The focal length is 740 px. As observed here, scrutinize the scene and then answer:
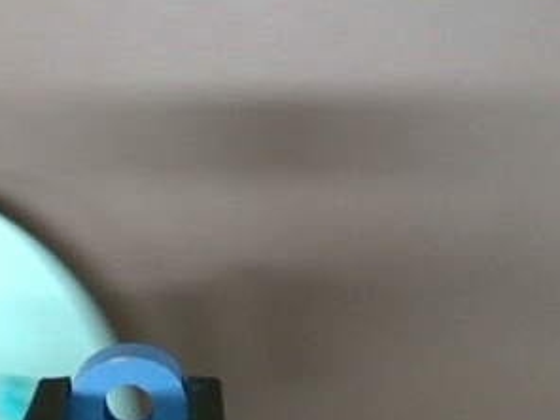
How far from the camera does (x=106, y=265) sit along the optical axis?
0.278 meters

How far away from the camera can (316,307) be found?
0.932ft

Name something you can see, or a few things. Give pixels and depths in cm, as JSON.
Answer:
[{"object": "blurred teal letter", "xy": [12, 400], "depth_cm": 28.2}]

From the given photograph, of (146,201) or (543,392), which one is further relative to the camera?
(543,392)

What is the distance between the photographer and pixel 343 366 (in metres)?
0.290

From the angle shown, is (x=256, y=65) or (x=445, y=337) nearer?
(x=256, y=65)

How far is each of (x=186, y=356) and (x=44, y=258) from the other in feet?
0.234

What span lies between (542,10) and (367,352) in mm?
137

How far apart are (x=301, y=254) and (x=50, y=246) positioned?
0.314 ft

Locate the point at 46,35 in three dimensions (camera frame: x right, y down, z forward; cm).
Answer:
(-8.5, -6.4, 25.6)

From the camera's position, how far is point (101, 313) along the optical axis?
0.927 feet

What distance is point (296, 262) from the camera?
0.916 ft

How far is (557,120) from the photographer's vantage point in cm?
26.9

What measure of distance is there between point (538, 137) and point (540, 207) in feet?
0.083

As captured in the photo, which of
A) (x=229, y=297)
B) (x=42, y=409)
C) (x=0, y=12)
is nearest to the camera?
(x=42, y=409)

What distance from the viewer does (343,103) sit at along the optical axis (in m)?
0.265

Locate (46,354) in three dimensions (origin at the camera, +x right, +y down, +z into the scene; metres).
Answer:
(-0.090, 0.056, 0.279)

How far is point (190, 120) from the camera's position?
265mm
